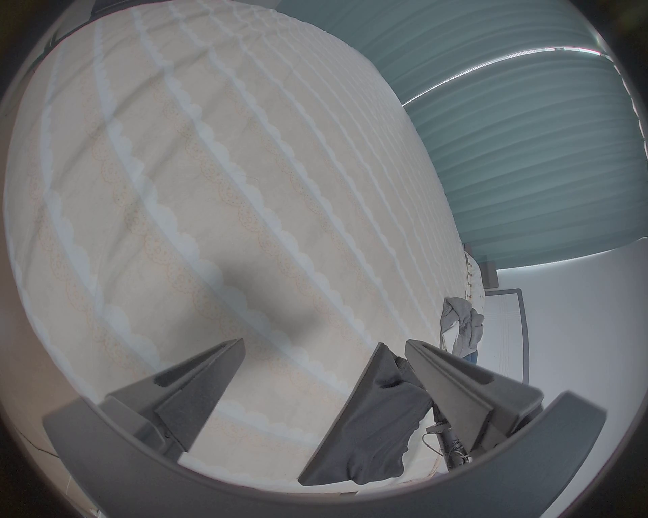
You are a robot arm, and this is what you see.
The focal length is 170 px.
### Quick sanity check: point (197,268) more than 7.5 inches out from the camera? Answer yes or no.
no

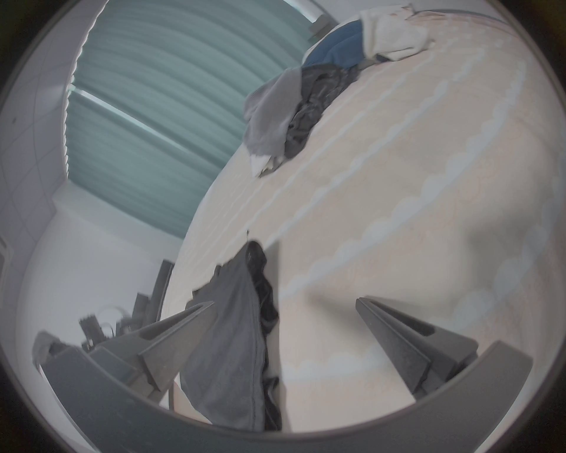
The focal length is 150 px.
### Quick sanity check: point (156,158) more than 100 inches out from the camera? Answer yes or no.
no

